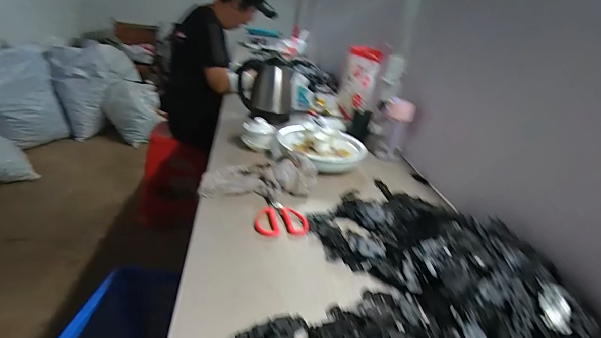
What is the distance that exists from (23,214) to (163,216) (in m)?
0.66

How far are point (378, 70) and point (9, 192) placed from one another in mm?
1823

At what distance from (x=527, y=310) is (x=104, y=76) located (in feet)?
7.91

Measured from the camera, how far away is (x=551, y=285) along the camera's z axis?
478 mm

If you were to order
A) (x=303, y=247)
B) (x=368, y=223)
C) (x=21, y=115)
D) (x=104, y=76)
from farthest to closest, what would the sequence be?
(x=104, y=76)
(x=21, y=115)
(x=368, y=223)
(x=303, y=247)

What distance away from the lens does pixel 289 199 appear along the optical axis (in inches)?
30.20

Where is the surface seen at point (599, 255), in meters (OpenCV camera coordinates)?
(0.869, 0.252, 0.990)

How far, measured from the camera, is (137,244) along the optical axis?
1.49m

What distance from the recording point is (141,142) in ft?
7.33

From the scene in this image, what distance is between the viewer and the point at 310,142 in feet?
3.16

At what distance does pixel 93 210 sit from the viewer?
5.581 ft

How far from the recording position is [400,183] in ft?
3.21

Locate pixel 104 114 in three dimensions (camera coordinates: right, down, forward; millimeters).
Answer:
(-1289, -360, 2238)

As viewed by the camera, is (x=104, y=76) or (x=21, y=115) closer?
(x=21, y=115)

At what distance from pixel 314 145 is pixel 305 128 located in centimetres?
9.0

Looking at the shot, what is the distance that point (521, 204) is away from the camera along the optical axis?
1063 mm

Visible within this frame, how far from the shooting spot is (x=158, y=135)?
1545mm

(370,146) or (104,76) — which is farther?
(104,76)

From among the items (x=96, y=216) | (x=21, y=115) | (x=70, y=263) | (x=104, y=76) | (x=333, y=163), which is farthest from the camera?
(x=104, y=76)

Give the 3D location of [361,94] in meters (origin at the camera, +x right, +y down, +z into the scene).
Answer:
(0.225, -0.275, 1.248)

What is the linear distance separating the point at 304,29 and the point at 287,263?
8.116 feet

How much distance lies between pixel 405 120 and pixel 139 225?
4.235ft

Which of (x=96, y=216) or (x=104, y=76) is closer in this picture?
(x=96, y=216)
